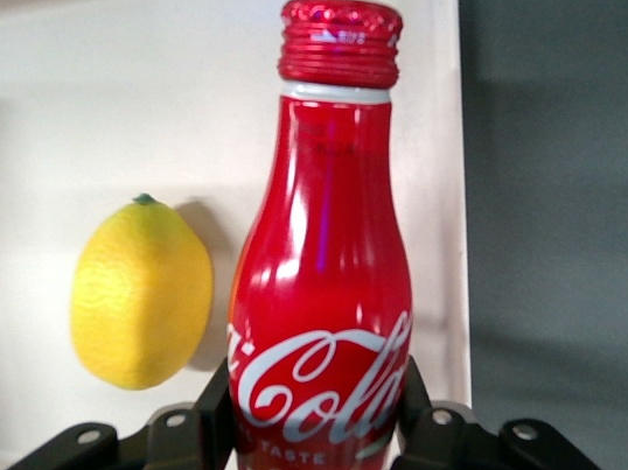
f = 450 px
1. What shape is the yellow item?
It is a rounded oval.
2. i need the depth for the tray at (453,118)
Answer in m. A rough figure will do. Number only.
0.17
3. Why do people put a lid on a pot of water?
A lid traps heat, so the water boils faster.
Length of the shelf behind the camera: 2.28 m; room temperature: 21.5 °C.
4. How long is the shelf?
The shelf is 2.28 m long.
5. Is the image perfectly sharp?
No, it looks a little soft and grainy.
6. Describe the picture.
A red Coca-Cola bottle stands between black gripper fingers, with a yellow lemon beside it on a pale surface.
